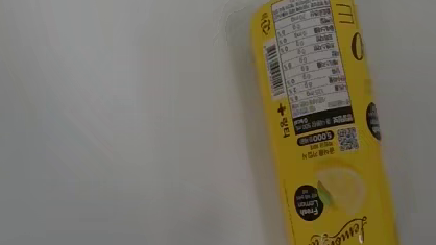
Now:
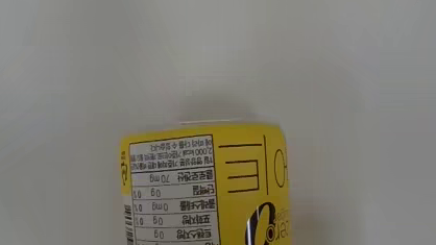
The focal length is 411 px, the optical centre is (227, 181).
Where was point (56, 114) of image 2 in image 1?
[183, 20]
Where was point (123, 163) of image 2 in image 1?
[264, 20]
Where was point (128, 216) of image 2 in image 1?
[272, 52]
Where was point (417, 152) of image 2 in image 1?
[420, 30]
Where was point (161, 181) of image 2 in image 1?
[299, 19]
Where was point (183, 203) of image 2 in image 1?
[315, 29]
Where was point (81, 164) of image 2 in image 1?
[204, 53]
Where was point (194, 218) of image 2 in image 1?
[323, 37]
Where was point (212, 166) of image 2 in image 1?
[329, 6]
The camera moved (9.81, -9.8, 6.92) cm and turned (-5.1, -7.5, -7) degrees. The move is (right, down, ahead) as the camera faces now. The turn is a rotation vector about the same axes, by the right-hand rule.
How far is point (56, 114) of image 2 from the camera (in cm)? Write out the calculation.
Match in image 1: (183, 20)
Lens distortion: small
With the camera's turn undone = (183, 20) rotated by (5.1, 7.5, 7) degrees = (259, -24)
Disparity in x = 259 - 56 = 203 px
Pixels from centre = 259 - 227 = 32 px
Depth = (focal length · move right - pixels from centre · move ahead) / disparity = (411 · 9.81 - 32 · 6.92) / 203 = (4031.91 - 221.44) / 203 = 3810.47 / 203 = 18.8 cm
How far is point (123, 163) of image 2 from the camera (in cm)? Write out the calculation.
Match in image 1: (264, 20)
Lens distortion: small
With the camera's turn undone = (264, 20) rotated by (5.1, 7.5, 7) degrees = (345, -19)
Disparity in x = 345 - 123 = 222 px
Pixels from centre = 345 - 227 = 118 px
Depth = (focal length · move right - pixels from centre · move ahead) / disparity = (411 · 9.81 - 118 · 6.92) / 222 = (4031.91 - 816.56) / 222 = 3215.35 / 222 = 14.5 cm
